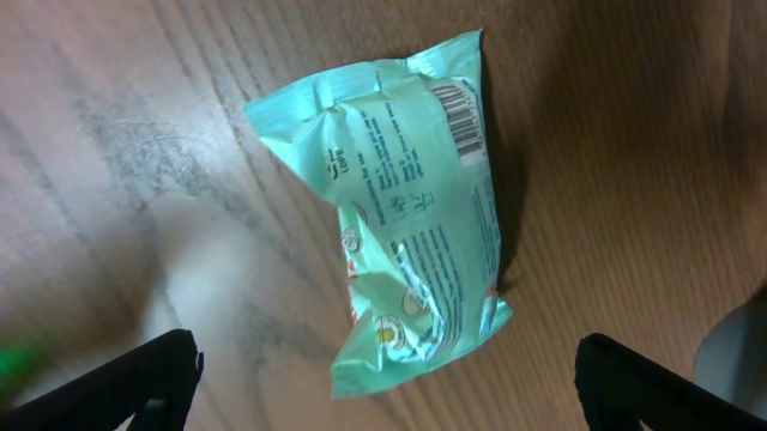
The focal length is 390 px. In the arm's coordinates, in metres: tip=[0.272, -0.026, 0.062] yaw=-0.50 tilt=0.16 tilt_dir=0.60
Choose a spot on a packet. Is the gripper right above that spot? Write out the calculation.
Packet: pixel (372, 126)
Spot straight below the gripper: (373, 260)
Gap right in the picture ≈ -0.001 m
Gap up in the picture ≈ 0.051 m
Picture right, in the arm's axes = (cos(yaw), sin(yaw)) = (cos(-0.50), sin(-0.50)) = (0.878, -0.479)
Picture up, in the arm's axes = (-sin(yaw), cos(yaw)) = (0.479, 0.878)
Move = gap right × picture right + gap up × picture up = -0.001 × (0.878, -0.479) + 0.051 × (0.479, 0.878) = (0.024, 0.045) m
Goal = tip + move = (0.272, -0.026) + (0.024, 0.045) = (0.296, 0.019) m
Distance to move = √(0.024² + 0.045²) = 0.051 m
Lined up (within 0.02 m)? 0.051 ≥ 0.02, so no
